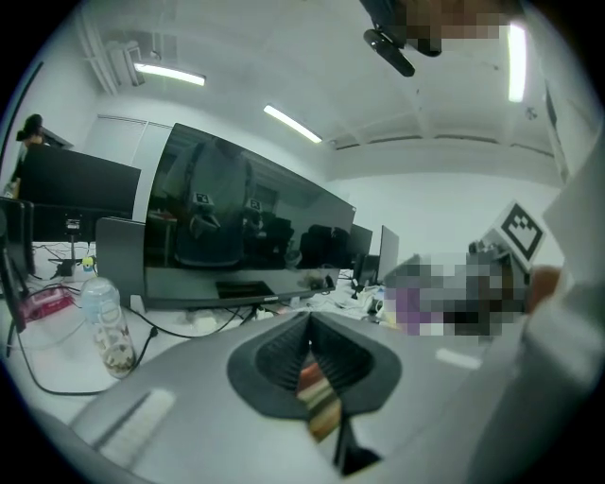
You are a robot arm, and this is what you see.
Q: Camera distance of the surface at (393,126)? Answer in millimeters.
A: Somewhere near 2209 mm.
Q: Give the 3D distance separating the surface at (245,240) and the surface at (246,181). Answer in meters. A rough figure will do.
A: Best guess: 0.13 m.
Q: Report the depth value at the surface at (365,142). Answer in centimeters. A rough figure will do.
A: 302 cm.
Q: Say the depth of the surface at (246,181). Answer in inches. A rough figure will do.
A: Roughly 11 in.
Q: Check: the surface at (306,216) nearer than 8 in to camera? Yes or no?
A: no
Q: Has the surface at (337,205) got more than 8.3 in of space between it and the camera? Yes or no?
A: yes
